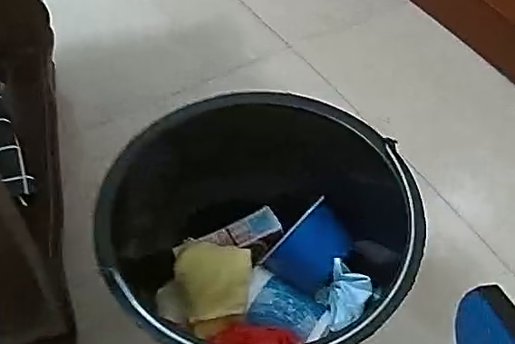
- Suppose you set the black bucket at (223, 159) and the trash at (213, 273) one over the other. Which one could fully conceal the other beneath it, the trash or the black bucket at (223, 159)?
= the black bucket
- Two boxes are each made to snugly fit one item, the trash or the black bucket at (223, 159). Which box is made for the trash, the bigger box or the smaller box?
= the smaller box
